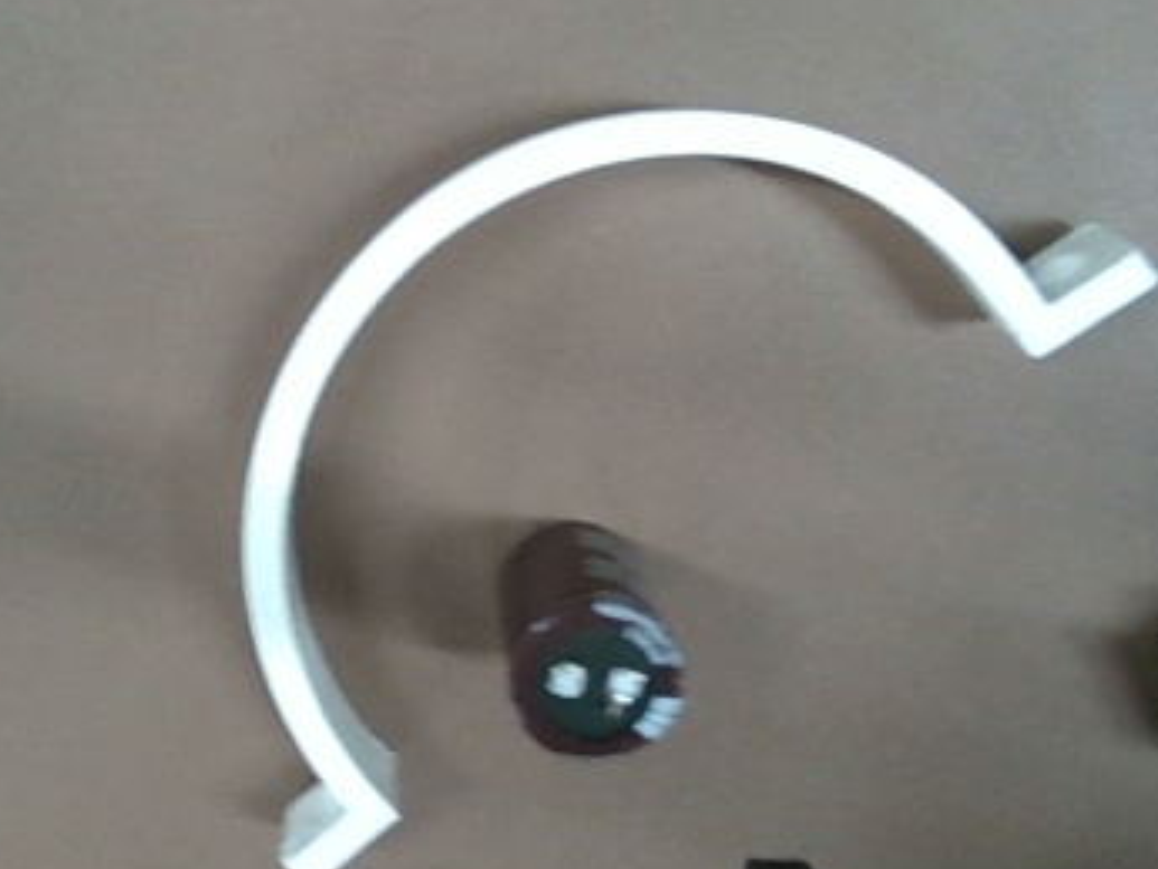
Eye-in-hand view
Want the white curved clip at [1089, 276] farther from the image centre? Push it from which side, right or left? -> left
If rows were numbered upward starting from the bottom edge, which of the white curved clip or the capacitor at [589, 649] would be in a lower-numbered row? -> the capacitor
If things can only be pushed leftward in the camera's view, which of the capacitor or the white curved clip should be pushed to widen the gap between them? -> the capacitor
